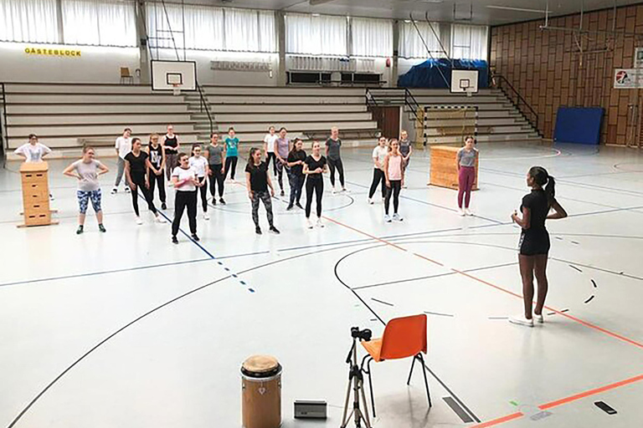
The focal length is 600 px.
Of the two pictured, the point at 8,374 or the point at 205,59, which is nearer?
the point at 8,374

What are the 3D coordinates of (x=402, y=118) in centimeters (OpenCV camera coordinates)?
(422, -500, 3122)

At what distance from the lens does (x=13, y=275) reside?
8078 millimetres

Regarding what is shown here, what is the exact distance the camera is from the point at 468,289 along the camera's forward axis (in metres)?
7.48

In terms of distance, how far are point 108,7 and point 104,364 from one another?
25377 millimetres

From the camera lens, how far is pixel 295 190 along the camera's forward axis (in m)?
12.8

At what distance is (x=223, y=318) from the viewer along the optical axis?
253 inches

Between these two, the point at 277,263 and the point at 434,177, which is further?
the point at 434,177

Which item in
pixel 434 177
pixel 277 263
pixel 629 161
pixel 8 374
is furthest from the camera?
pixel 629 161

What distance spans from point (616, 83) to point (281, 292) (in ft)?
85.9

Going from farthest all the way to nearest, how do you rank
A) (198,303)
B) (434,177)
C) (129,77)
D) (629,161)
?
1. (129,77)
2. (629,161)
3. (434,177)
4. (198,303)

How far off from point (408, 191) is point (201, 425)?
38.3 ft

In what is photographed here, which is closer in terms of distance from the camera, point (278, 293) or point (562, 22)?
point (278, 293)

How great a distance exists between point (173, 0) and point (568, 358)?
26.3 m

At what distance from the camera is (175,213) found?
9867 millimetres

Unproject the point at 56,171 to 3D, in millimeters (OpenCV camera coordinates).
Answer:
(-8505, -1357, 19203)

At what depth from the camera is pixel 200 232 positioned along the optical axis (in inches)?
423

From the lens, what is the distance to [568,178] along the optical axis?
17.2 m

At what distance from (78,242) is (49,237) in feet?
2.28

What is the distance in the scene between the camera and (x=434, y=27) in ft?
112

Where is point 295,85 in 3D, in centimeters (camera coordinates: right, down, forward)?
(-136, -664, 3089)

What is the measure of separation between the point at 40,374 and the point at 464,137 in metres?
27.3

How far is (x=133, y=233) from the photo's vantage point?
10.6m
